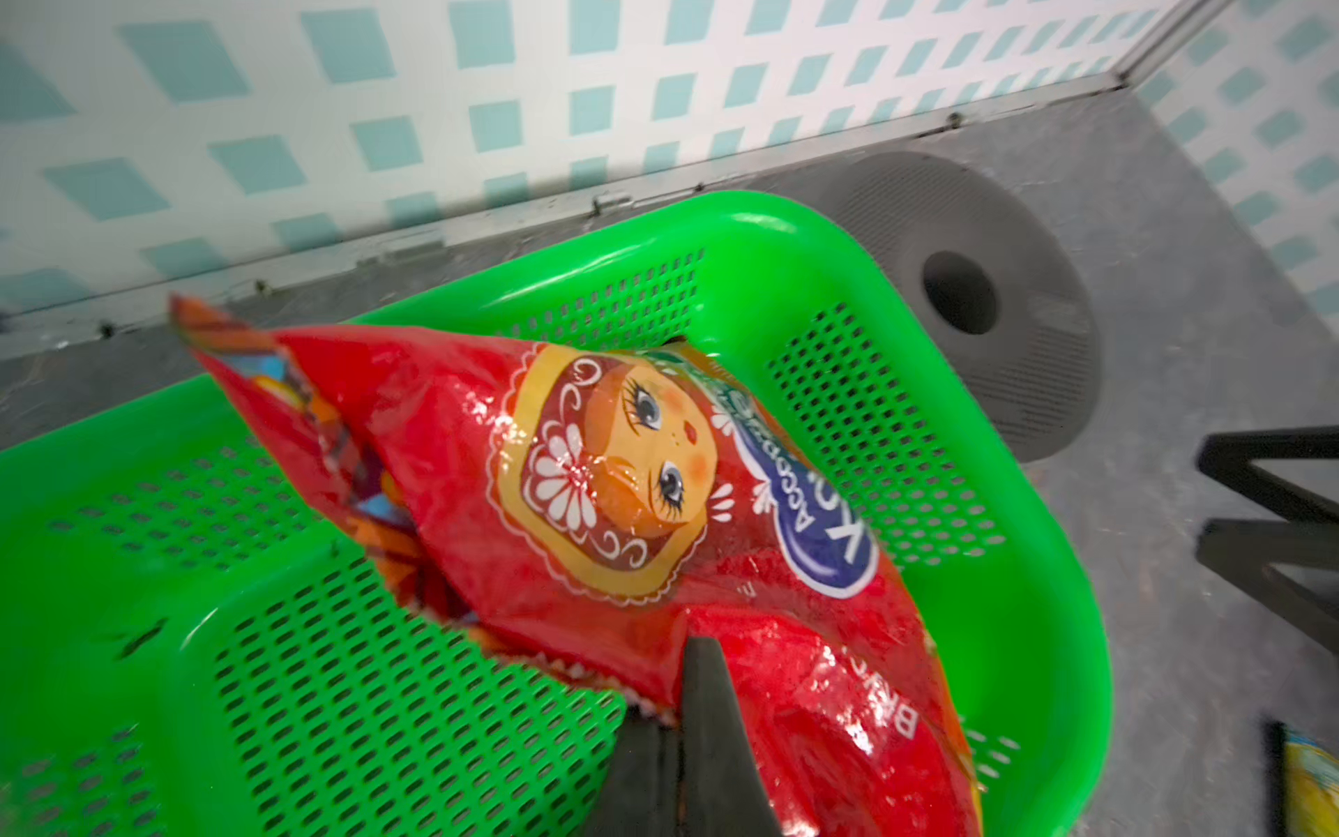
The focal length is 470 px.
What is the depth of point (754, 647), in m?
0.112
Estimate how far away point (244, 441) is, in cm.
16.0
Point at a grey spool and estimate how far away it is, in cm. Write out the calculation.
Location: (978, 268)
Edge pixels: (879, 154), (1090, 415)
Size in pixels = √((1090 − 879)² + (415 − 154)²) = 336 px
True size ≈ 19.5 cm
Distance = focal length × true size ÷ size in pixels = 470 × 19.5 ÷ 336 = 27.3 cm
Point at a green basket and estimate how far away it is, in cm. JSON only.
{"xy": [230, 692], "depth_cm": 19.4}
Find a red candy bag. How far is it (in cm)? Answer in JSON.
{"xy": [583, 503], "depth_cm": 10.8}
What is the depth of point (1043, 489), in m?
0.329
